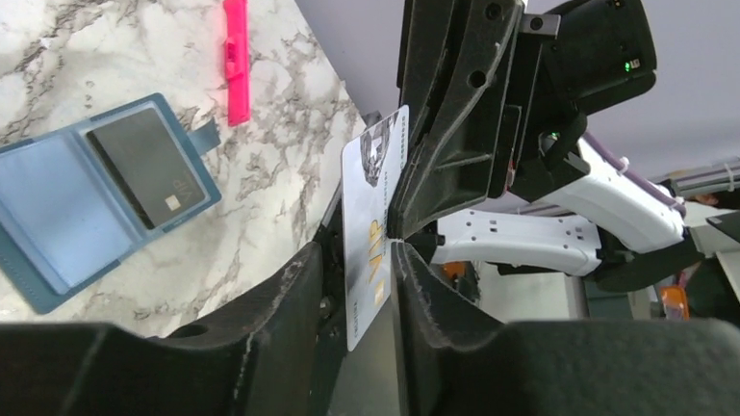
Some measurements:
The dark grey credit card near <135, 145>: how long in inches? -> It's 3.4 inches long.
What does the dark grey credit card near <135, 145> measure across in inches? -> 2.1 inches or so.
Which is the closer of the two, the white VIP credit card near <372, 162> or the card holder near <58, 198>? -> It looks like the white VIP credit card is nearer.
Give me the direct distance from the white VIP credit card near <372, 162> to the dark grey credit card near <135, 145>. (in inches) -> That's roughly 10.3 inches.
